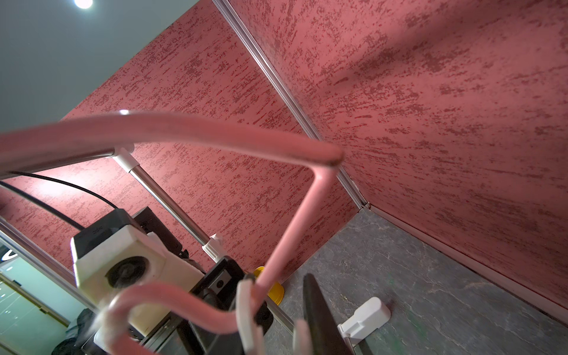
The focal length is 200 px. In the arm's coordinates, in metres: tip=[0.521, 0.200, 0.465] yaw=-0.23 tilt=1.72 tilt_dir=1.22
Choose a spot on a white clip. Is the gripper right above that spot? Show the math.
White clip: at (249, 329)
Spot straight below the gripper: (282, 287)
Error right in the picture ≈ -0.003 m
Error up in the picture ≈ -0.026 m
Picture right, in the arm's axes = (cos(yaw), sin(yaw)) = (cos(-0.23), sin(-0.23)) = (0.974, -0.228)
Picture up, in the arm's axes = (-sin(yaw), cos(yaw)) = (0.228, 0.974)
Move = error right * picture right + error up * picture up = -0.003 * (0.974, -0.228) + (-0.026) * (0.228, 0.974) = (-0.009, -0.025) m
New position = tip + move = (0.521, 0.200) + (-0.009, -0.025) = (0.512, 0.175) m
Distance to move = sqrt((-0.009)^2 + (-0.025)^2) = 0.027 m
Lined up (within 0.02 m)? 0.027 >= 0.02, so no
